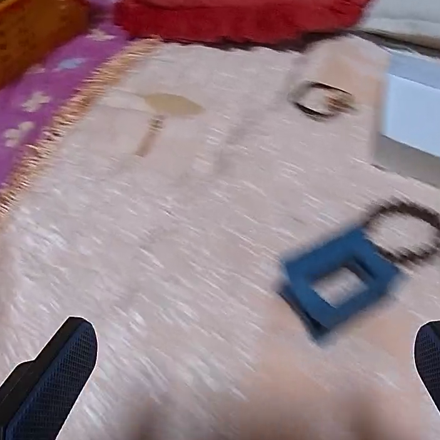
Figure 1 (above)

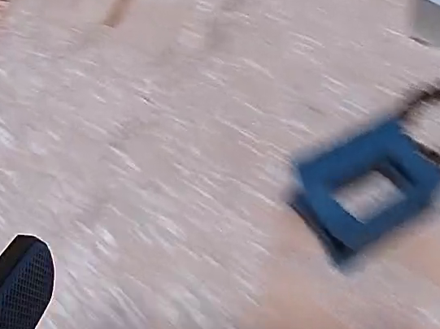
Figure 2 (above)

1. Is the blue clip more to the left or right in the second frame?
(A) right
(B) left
(A) right
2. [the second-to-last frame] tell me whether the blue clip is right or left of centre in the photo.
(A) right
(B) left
(A) right
